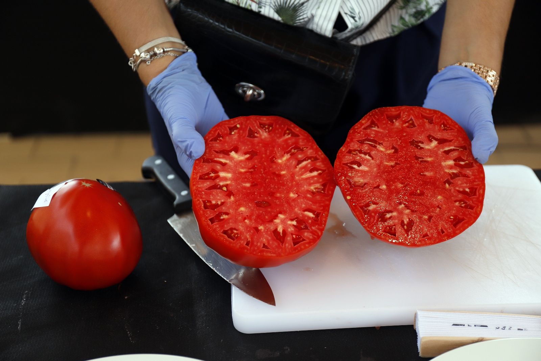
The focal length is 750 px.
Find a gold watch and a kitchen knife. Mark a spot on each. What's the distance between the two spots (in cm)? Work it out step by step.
Gold watch: at (483, 73), depth ≈ 83.0 cm
Kitchen knife: at (194, 236), depth ≈ 77.2 cm
Offset in the image plane ≈ 36.1 cm
Depth offset = 83.0 − 77.2 = 5.8 cm
Total distance = √(offset in the image plane² + depth offset²) = √(36.1² + 5.8²) = 36.6 cm
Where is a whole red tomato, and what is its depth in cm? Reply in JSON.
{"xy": [85, 236], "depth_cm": 68.6}
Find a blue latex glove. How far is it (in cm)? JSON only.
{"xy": [185, 107], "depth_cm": 78.4}
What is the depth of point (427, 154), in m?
0.735
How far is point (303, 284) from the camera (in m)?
0.736
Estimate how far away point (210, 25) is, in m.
0.815
